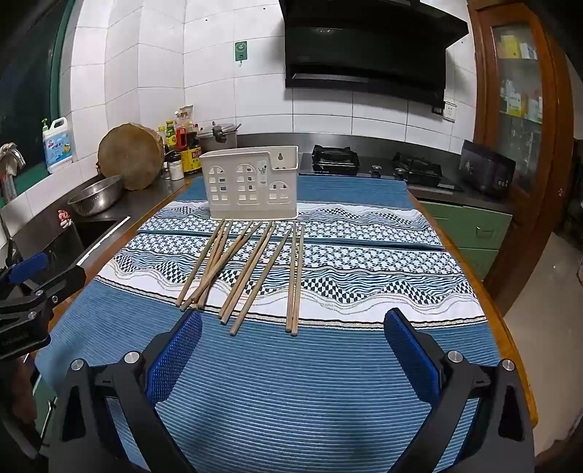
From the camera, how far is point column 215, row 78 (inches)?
37.9
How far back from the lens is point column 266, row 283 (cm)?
31.4
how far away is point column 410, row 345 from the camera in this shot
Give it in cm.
7.6
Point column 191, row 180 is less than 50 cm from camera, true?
No
